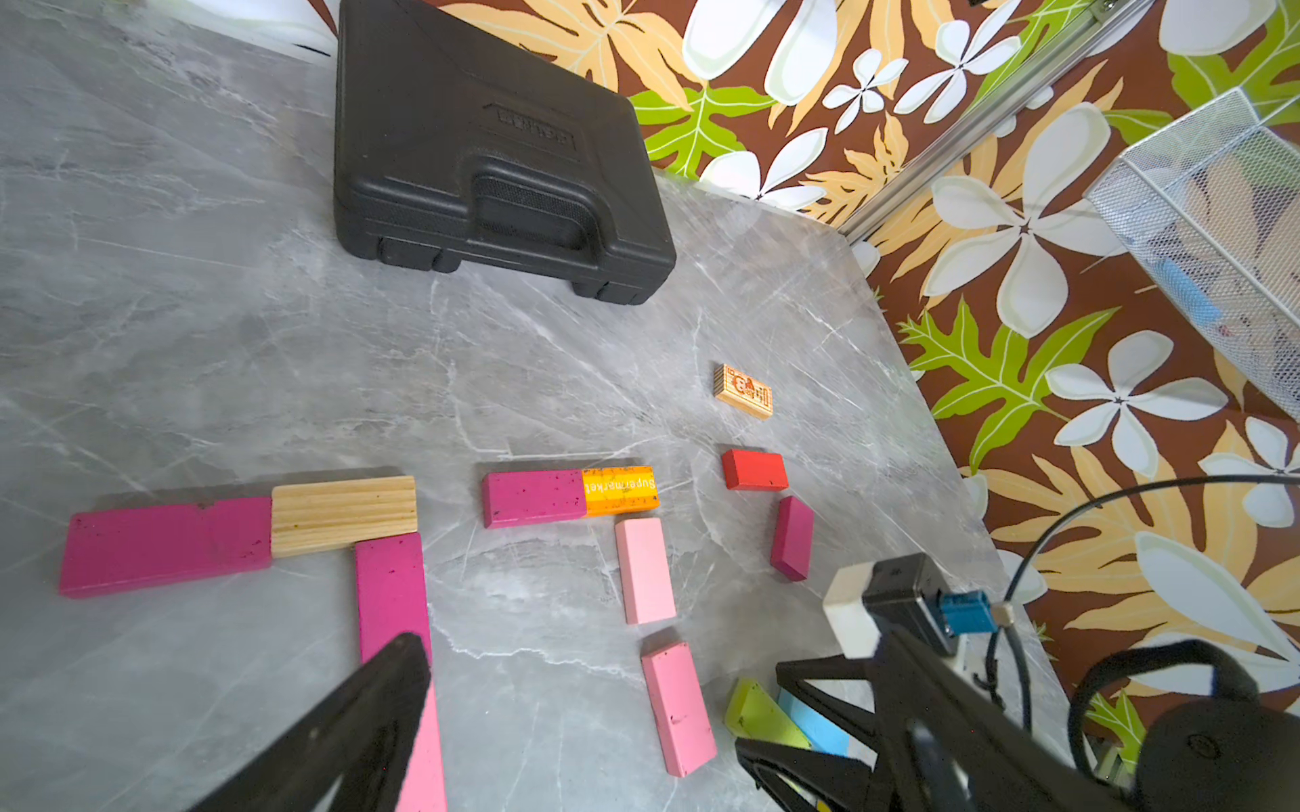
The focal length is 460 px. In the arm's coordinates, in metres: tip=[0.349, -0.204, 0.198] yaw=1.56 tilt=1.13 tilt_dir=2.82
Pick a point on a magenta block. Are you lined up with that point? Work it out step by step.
Magenta block: pixel (531, 497)
Spot straight below the gripper: (449, 689)
Offset right in the image ≈ 0.023 m
Offset up in the image ≈ 0.092 m
Image right, in the arm's axes = (cos(yaw), sin(yaw)) = (cos(1.56), sin(1.56)) = (0.011, 1.000)
Image up, in the arm's axes = (-sin(yaw), cos(yaw)) = (-1.000, 0.011)
Move = offset right · image right + offset up · image up = 0.023 · (0.011, 1.000) + 0.092 · (-1.000, 0.011) = (-0.092, 0.024) m
New position = tip + move = (0.349, -0.204) + (-0.092, 0.024) = (0.257, -0.180) m
Distance to move = √((-0.092)² + 0.024²) = 0.095 m
Lined up (within 0.02 m)? 0.095 ≥ 0.02, so no
